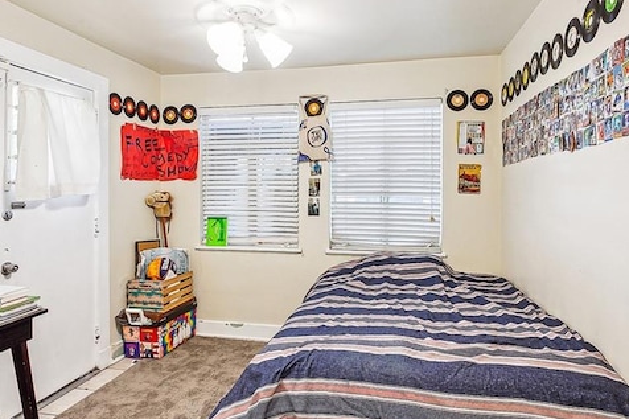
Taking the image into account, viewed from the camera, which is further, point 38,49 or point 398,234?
point 398,234

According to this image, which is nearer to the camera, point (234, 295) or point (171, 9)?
point (171, 9)

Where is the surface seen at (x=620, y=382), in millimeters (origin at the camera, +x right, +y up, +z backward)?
(1102, -621, -1478)

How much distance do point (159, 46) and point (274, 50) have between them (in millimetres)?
1274

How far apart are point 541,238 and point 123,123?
3288 millimetres

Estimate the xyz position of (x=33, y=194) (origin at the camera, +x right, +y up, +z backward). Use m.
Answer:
(-1.76, 0.09, -2.56)

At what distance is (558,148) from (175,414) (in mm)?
2703

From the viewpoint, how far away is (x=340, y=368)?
1.66m

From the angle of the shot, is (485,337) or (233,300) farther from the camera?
(233,300)

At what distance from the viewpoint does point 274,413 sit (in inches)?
63.7

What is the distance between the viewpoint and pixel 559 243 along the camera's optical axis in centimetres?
214

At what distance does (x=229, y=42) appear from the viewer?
2.19 m

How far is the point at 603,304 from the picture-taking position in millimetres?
1678

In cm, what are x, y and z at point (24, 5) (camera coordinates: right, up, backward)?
(-178, 125, -245)

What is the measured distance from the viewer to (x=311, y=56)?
3348mm

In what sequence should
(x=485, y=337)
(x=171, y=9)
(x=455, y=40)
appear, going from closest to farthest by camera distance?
(x=485, y=337) < (x=171, y=9) < (x=455, y=40)

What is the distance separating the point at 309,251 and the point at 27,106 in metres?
2.38

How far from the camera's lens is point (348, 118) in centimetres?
368

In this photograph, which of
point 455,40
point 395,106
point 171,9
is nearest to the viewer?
point 171,9

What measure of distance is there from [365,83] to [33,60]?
2.48 meters

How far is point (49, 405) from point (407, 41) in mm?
3519

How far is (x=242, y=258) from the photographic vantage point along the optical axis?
3.90m

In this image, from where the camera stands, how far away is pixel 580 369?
1.54 m
